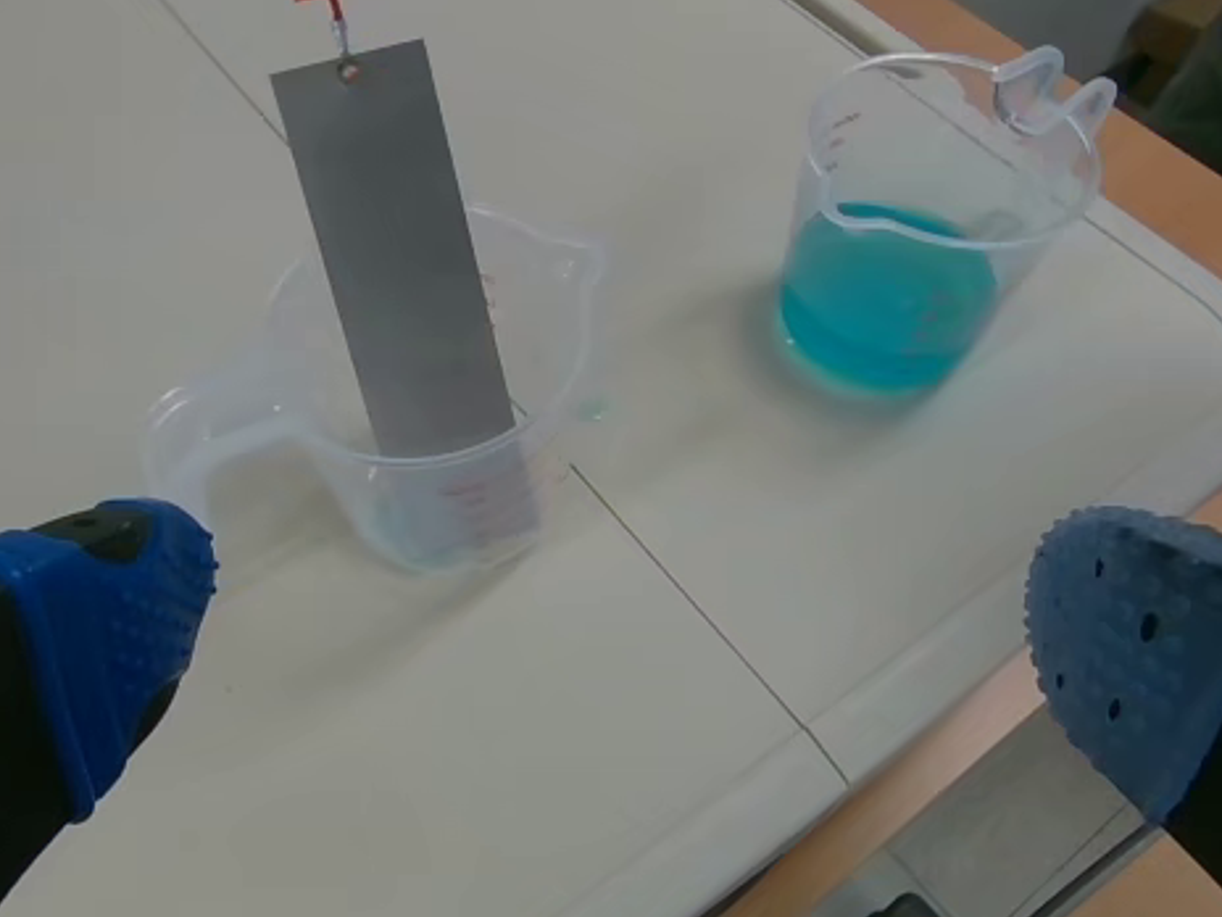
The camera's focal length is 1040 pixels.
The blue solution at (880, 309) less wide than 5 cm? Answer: No.
